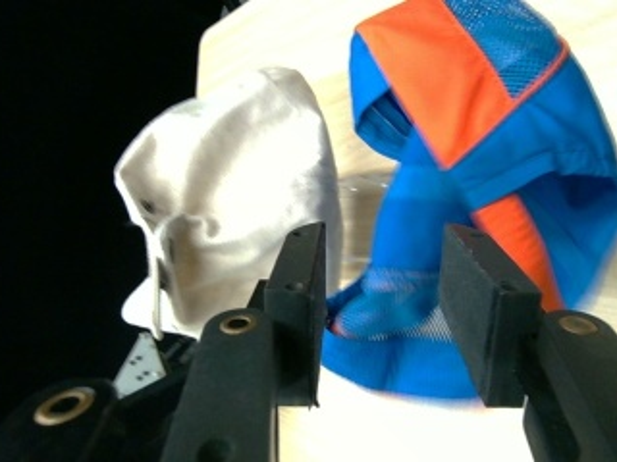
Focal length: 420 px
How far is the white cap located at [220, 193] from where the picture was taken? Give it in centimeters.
It's roughly 23.1 centimeters from the lens.
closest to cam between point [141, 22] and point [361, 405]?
Point [361, 405] is the nearer one.
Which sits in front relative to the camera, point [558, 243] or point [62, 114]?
Point [558, 243] is closer.
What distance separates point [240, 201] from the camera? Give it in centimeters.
Its depth is about 23.0 centimeters.
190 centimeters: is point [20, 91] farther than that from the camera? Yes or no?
no
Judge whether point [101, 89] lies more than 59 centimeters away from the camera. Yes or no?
yes
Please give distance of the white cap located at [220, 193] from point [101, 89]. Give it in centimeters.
It comes to 111.7 centimeters.
